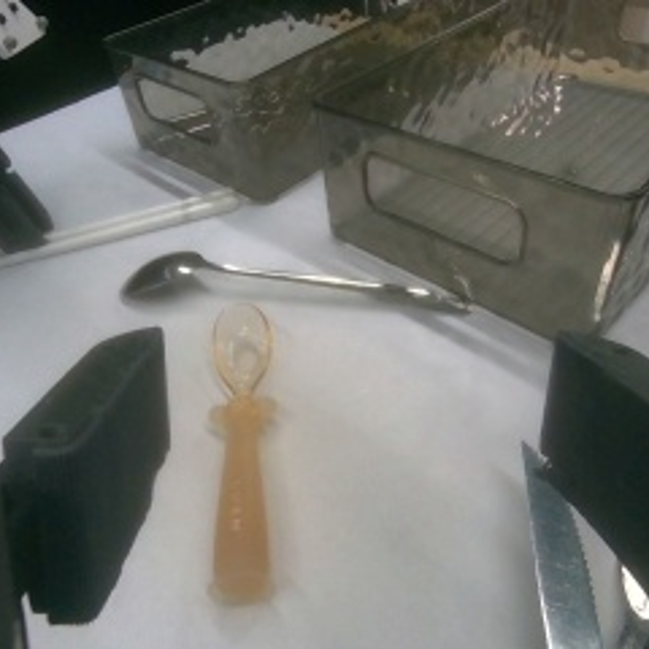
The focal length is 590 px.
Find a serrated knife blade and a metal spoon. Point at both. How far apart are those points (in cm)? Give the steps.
Serrated knife blade: pixel (558, 558), depth ≈ 17.2 cm
Metal spoon: pixel (174, 266), depth ≈ 32.1 cm
Difference in the image plane ≈ 17.7 cm
Depth difference = 32.1 − 17.2 = 14.9 cm
Distance = √(difference in the image plane² + depth difference²) = √(17.7² + 14.9²) = 23.1 cm
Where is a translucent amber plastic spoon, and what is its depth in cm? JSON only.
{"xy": [242, 585], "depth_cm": 18.3}
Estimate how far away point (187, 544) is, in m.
0.206
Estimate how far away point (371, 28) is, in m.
0.356
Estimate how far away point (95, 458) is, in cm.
7.1
